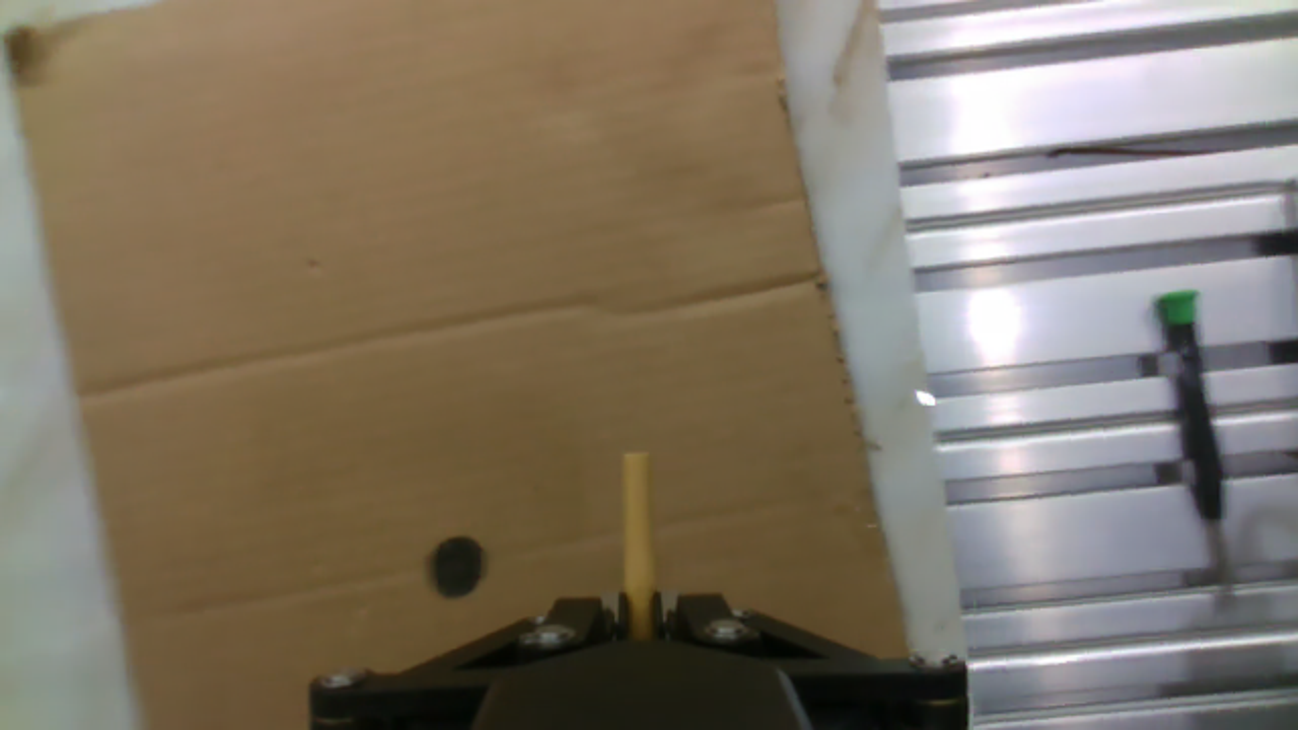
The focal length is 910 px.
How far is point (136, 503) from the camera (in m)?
0.350
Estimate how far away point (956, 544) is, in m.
0.340
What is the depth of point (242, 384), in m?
0.347
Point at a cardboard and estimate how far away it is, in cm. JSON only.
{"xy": [435, 266], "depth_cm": 34.3}
